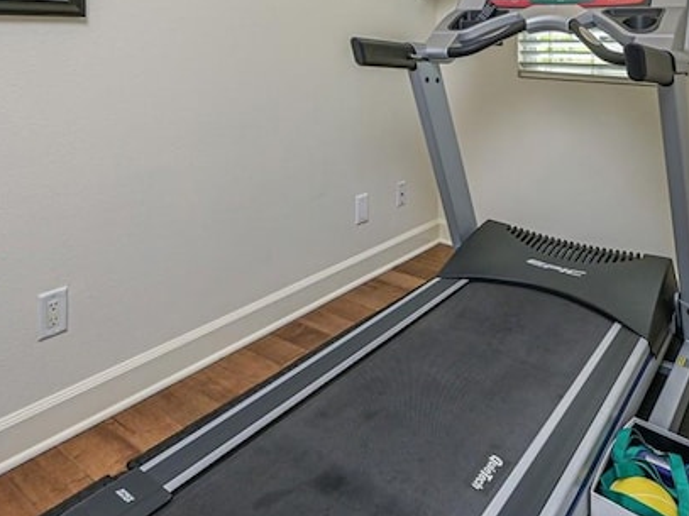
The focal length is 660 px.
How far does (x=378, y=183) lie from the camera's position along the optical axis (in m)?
2.85

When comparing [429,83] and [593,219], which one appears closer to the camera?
[429,83]

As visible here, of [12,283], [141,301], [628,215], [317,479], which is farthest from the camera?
[628,215]

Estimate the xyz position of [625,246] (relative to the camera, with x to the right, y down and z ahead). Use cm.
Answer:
(113, -5, 281)

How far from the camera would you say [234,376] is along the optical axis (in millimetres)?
2104

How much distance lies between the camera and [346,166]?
2.64 m

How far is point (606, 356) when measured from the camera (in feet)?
5.80

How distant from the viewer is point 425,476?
4.28ft

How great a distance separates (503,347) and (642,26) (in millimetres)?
983

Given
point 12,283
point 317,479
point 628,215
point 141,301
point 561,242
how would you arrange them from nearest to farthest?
point 317,479 → point 12,283 → point 141,301 → point 561,242 → point 628,215

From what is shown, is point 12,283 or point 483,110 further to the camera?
point 483,110

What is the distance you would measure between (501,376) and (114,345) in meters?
1.05

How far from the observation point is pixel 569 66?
2786 mm

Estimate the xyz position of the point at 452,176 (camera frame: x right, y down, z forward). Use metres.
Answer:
(0.37, -0.28, 2.29)

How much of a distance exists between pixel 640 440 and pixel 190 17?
1.58 meters

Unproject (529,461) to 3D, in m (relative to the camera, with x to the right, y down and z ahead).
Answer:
(0.36, 0.40, 1.38)

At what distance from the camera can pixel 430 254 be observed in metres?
3.20

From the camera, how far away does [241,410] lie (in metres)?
1.55

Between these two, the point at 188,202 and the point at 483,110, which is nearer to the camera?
the point at 188,202

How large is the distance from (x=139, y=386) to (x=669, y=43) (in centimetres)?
175

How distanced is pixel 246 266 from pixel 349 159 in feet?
2.24

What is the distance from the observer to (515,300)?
6.64ft

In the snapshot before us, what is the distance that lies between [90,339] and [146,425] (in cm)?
29
